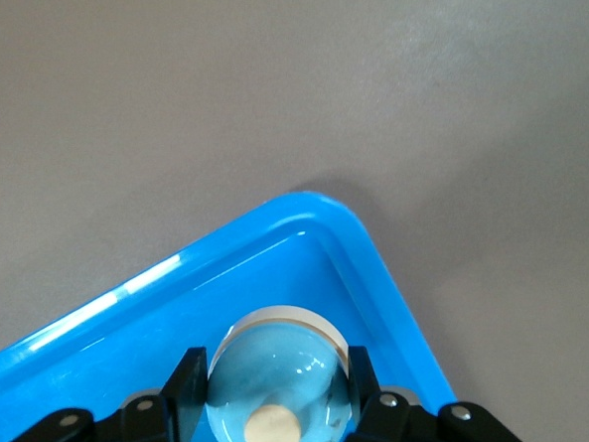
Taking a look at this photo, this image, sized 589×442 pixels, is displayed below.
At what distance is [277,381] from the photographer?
0.438ft

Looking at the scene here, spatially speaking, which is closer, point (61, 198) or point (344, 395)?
point (344, 395)

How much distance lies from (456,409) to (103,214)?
0.22 m

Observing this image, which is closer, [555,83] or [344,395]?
[344,395]

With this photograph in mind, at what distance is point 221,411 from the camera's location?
0.14 meters

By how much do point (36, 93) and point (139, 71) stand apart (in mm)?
65

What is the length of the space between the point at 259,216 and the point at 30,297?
0.17 meters

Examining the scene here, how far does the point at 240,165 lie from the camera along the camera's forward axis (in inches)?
9.07

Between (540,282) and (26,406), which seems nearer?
(540,282)

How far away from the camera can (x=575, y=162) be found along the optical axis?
0.22 metres

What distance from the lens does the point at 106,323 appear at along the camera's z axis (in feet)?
0.70

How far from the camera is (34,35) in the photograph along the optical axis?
229 millimetres

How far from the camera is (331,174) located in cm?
22.8

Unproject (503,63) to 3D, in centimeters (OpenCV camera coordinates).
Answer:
(12.0, -9.1, 21.7)

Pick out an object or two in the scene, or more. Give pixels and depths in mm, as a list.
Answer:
- light blue bell [279,385]: 133 mm

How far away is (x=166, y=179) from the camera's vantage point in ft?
0.77

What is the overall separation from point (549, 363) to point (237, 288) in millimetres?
198

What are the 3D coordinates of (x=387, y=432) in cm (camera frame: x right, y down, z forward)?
(2.3, 5.3, 9.5)
